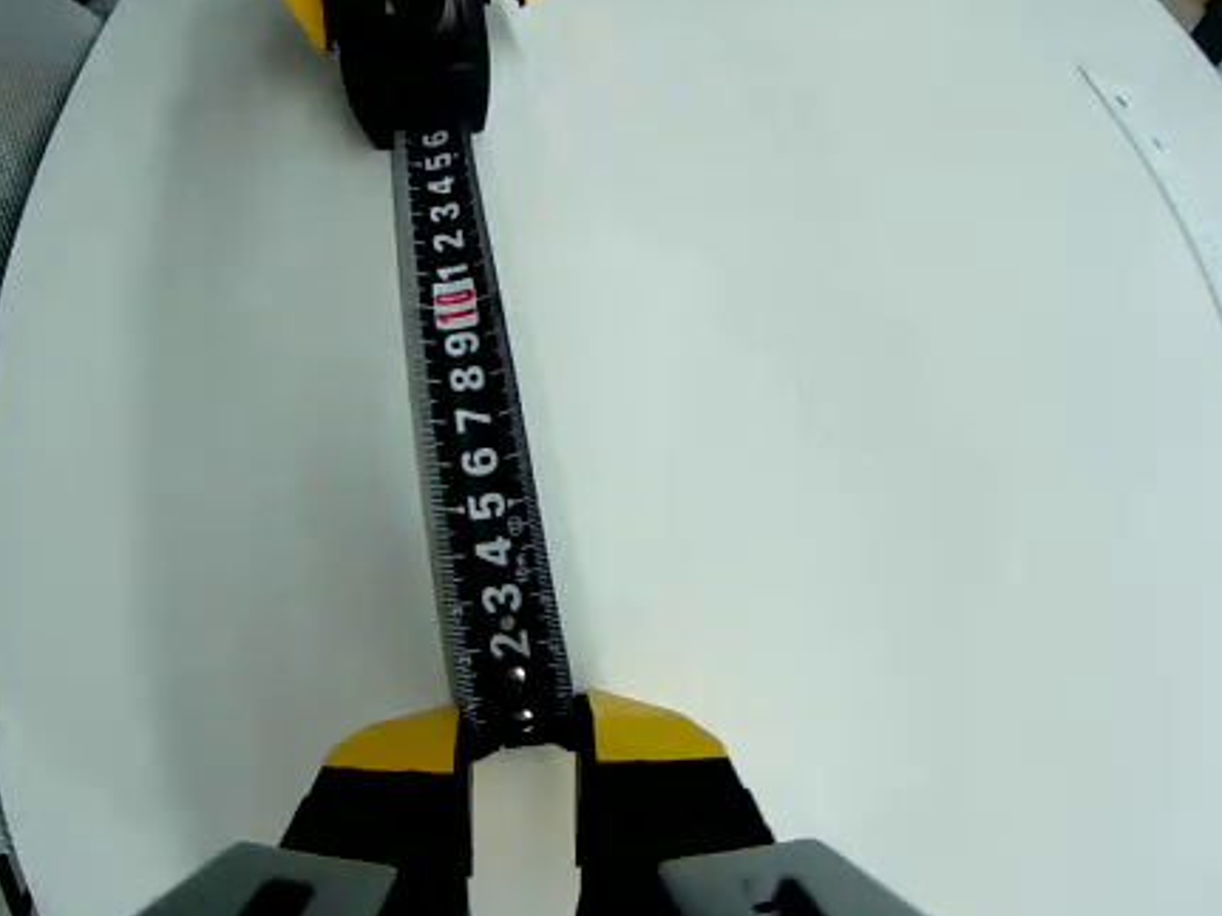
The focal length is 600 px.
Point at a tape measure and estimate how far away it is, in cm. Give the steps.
Pixel: (494, 579)
Edges: (416, 447), (522, 428)
Size in the image = √((522 - 416)² + (447 - 428)²) = 108 px
Physical size ≈ 2.4 cm
Depth = focal length × physical size / size in the image = 600 × 2.4 / 108 = 13.3 cm
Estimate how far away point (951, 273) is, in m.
0.151
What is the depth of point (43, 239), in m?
0.176
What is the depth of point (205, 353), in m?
0.154
